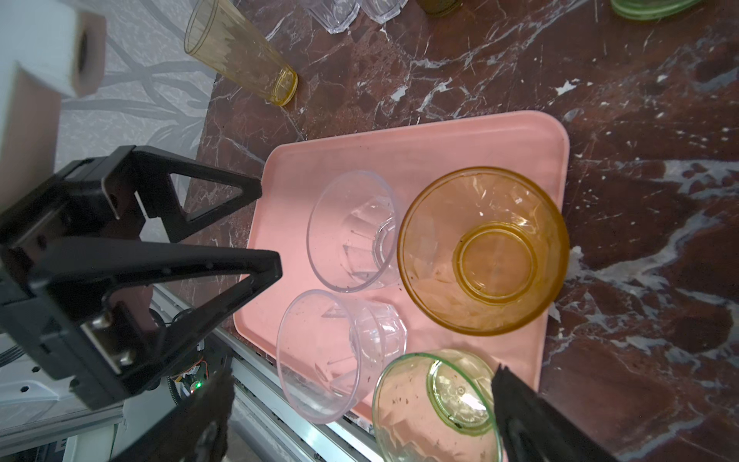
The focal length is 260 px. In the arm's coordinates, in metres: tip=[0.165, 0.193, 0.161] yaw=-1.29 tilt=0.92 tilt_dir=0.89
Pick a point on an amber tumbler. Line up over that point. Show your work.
Amber tumbler: at (224, 41)
Spot straight below the gripper: (433, 350)
Error right in the picture ~ -0.231 m
Error up in the picture ~ 0.329 m
Picture right, in the arm's axes = (cos(yaw), sin(yaw)) = (cos(-1.29), sin(-1.29)) = (0.277, -0.961)
Picture up, in the arm's axes = (-sin(yaw), cos(yaw)) = (0.961, 0.277)
Move = error right * picture right + error up * picture up = -0.231 * (0.277, -0.961) + 0.329 * (0.961, 0.277) = (0.252, 0.313) m
Goal = tip + move = (0.165, 0.193) + (0.252, 0.313) = (0.417, 0.506) m
Distance to move = sqrt(0.252**2 + 0.313**2) = 0.402 m
Lined up before moving (within 0.02 m)? 0.402 >= 0.02, so no
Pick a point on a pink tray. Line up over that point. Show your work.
Pink tray: at (522, 141)
Spot straight below the gripper: (433, 350)
Error right in the picture ~ 0.057 m
Error up in the picture ~ 0.145 m
Picture right, in the arm's axes = (cos(yaw), sin(yaw)) = (cos(-1.29), sin(-1.29)) = (0.277, -0.961)
Picture up, in the arm's axes = (-sin(yaw), cos(yaw)) = (0.961, 0.277)
Move = error right * picture right + error up * picture up = 0.057 * (0.277, -0.961) + 0.145 * (0.961, 0.277) = (0.155, -0.015) m
Goal = tip + move = (0.165, 0.193) + (0.155, -0.015) = (0.320, 0.178) m
Distance to move = sqrt(0.155**2 + (-0.015)**2) = 0.156 m
Lined up before moving (within 0.02 m)? 0.156 >= 0.02, so no
